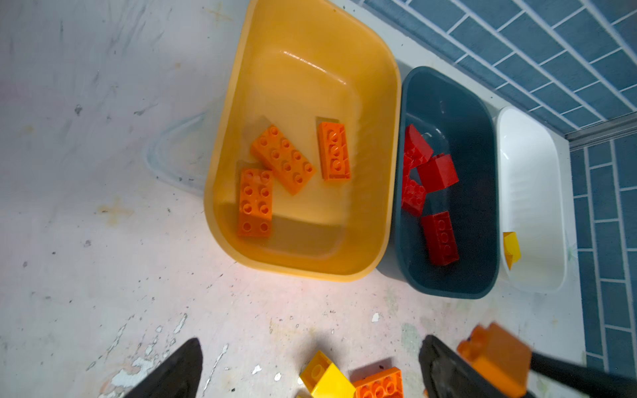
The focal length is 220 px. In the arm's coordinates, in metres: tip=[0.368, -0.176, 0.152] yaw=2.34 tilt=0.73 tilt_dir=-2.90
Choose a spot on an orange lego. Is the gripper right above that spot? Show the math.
Orange lego: pixel (275, 151)
Where the gripper would land: (250, 290)
Error right in the picture: about 0.016 m
Error up in the picture: about 0.127 m
Picture right, in the arm's axes = (cos(yaw), sin(yaw)) = (cos(2.34), sin(2.34)) = (-0.696, 0.718)
Picture up, in the arm's axes = (-sin(yaw), cos(yaw)) = (-0.718, -0.696)
Move = error right * picture right + error up * picture up = 0.016 * (-0.696, 0.718) + 0.127 * (-0.718, -0.696) = (-0.102, -0.077) m
New position = tip + move = (0.368, -0.176) + (-0.102, -0.077) = (0.266, -0.253) m
Distance to move = sqrt((-0.102)^2 + (-0.077)^2) = 0.128 m
Lined up (within 0.02 m)? 0.128 >= 0.02, so no
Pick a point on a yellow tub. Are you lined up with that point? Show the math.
Yellow tub: pixel (315, 71)
Where the gripper would land: (250, 290)
Error right in the picture: about 0.068 m
Error up in the picture: about 0.240 m
Picture right, in the arm's axes = (cos(yaw), sin(yaw)) = (cos(2.34), sin(2.34)) = (-0.696, 0.718)
Picture up, in the arm's axes = (-sin(yaw), cos(yaw)) = (-0.718, -0.696)
Move = error right * picture right + error up * picture up = 0.068 * (-0.696, 0.718) + 0.240 * (-0.718, -0.696) = (-0.220, -0.118) m
New position = tip + move = (0.368, -0.176) + (-0.220, -0.118) = (0.148, -0.294) m
Distance to move = sqrt((-0.220)^2 + (-0.118)^2) = 0.250 m
Lined up (within 0.02 m)? 0.250 >= 0.02, so no
